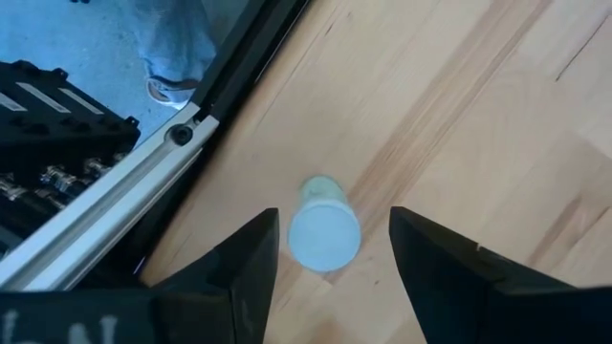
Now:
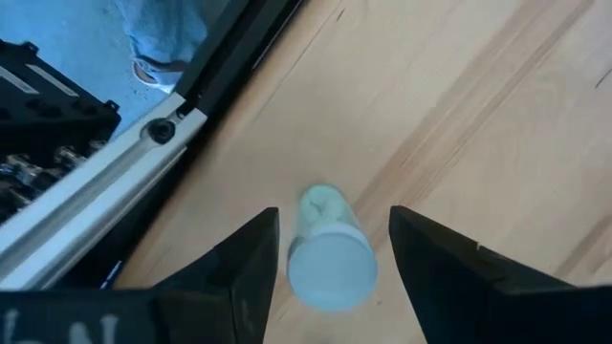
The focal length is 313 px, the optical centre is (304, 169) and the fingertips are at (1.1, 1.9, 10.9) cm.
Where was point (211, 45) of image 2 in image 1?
[222, 60]
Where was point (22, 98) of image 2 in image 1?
[57, 117]
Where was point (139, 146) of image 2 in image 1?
[162, 148]
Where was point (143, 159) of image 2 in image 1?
[166, 159]
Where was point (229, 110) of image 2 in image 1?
[238, 116]
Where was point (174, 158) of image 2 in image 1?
[192, 157]
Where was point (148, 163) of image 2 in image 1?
[171, 162]
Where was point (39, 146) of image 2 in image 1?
[72, 158]
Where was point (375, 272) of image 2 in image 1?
[359, 238]
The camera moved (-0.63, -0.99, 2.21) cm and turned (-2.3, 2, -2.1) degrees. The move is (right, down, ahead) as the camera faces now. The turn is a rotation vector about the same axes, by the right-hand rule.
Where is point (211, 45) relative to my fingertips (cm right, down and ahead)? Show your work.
In image 1: (222, 60)
Lens distortion: small
With the camera's turn undone = (222, 60) rotated by (2.3, -2, 2.1) degrees = (213, 41)
Disparity in y = 41 - 45 = -4 px, too small to triangulate
Depth ≈ 13.9 cm
Right of the camera = (x - centre x) · depth / focal length = (211 - 304) · 13.9 / 313 = -4.1 cm
Down from the camera = (y - centre y) · depth / focal length = (45 - 169) · 13.9 / 313 = -5.5 cm
Offset = (right, down, depth) - fingertips = (-4.1, -5.5, 13.9) - (1.1, 1.9, 10.9) = (-5.2, -7.4, 3.0) cm
Between the fingers? no
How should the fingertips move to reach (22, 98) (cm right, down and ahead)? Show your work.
In image 1: (57, 117)
Lens distortion: small
With the camera's turn undone = (57, 117) rotated by (2.3, -2, 2.1) degrees = (39, 93)
Disparity in x = 39 - 22 = 17 px
Pixels from centre = 39 - 304 = -265 px
Depth = (focal length · move right - pixels from centre · move ahead) / disparity = (313 · (-0.63) - (-265) · 2.21) / 17 = (-197.19 - (-585.65)) / 17 = 388.46 / 17 = 22.9 cm
Right of the camera ≈ -20.9 cm
Down from the camera ≈ -5.3 cm
Offset = (right, down, depth) - fingertips = (-20.9, -5.3, 22.9) - (1.1, 1.9, 10.9) = (-22.0, -7.2, 12.0) cm
Between the fingers? no
